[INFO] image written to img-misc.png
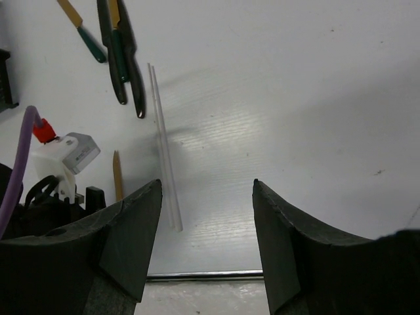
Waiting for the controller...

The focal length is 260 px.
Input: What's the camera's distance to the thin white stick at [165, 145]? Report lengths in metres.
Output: about 0.355m
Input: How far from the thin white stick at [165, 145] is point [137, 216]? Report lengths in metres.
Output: about 0.256m
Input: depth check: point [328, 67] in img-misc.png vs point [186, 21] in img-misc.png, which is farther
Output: point [186, 21] in img-misc.png
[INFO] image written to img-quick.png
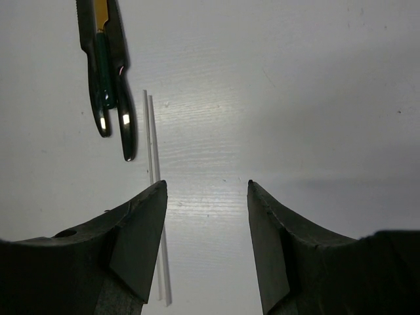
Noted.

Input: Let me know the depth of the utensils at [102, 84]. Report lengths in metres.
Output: about 0.278m
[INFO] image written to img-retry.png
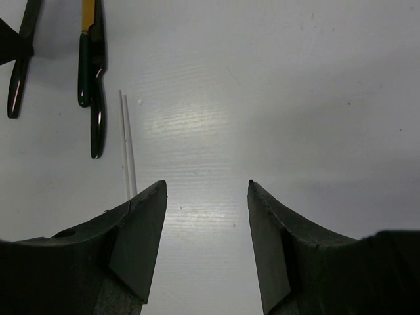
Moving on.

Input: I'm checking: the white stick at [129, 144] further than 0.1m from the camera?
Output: yes
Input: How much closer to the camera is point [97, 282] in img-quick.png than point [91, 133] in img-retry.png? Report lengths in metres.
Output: 0.230m
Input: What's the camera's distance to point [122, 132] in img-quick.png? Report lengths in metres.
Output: about 0.280m
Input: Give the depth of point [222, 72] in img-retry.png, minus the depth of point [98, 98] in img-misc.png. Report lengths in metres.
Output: -0.140m
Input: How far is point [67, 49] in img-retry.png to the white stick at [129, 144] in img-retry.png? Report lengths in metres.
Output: about 0.139m
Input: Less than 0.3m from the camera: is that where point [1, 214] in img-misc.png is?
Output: yes
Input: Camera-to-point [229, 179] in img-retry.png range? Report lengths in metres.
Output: about 0.266m
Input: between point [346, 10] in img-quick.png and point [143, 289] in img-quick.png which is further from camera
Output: point [346, 10] in img-quick.png
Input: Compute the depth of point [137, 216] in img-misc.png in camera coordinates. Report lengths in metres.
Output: about 0.104m
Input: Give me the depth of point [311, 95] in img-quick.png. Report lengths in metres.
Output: about 0.231m
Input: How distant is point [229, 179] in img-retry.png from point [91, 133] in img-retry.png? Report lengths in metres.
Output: about 0.169m
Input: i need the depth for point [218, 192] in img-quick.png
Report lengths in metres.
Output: about 0.262m
